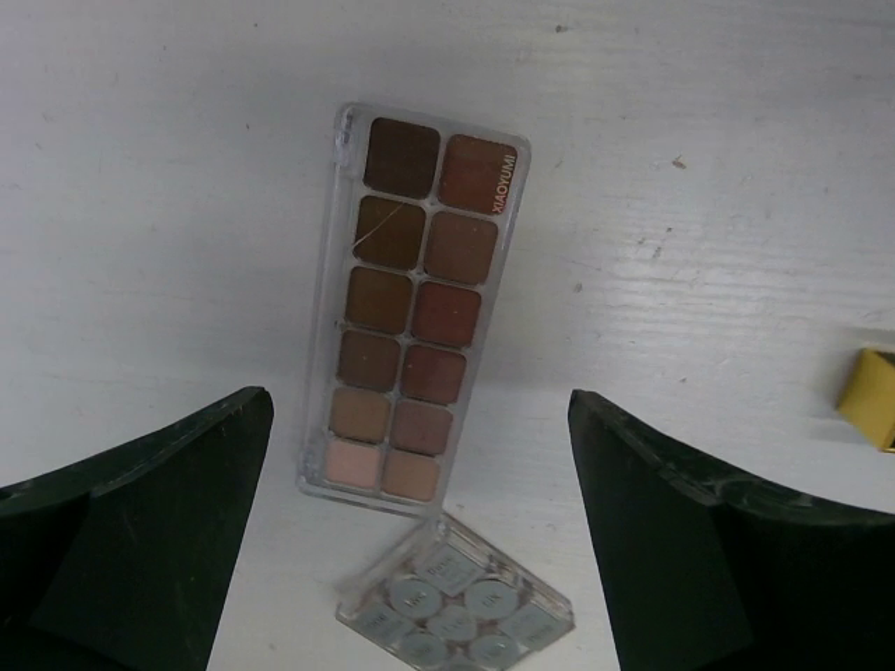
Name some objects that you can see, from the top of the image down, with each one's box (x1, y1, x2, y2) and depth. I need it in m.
brown eyeshadow palette: [299, 105, 530, 514], 0.161 m
yellow box: [838, 348, 895, 453], 0.161 m
clear plastic case: [337, 514, 575, 671], 0.214 m

